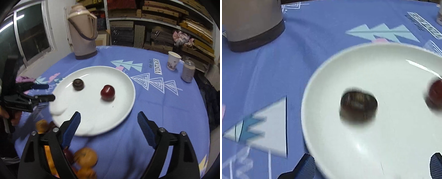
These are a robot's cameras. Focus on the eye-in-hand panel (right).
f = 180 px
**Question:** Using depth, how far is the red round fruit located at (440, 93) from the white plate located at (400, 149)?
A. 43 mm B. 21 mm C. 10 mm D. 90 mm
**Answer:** D

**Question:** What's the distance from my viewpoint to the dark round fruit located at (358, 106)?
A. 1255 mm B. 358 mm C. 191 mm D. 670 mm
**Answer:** C

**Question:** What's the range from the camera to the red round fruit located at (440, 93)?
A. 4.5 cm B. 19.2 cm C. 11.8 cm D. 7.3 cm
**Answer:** B

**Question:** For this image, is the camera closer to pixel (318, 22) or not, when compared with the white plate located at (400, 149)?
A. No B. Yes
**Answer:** A

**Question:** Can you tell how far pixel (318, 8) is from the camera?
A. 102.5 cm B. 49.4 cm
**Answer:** B

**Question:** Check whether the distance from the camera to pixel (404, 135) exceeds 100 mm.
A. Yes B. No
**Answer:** A

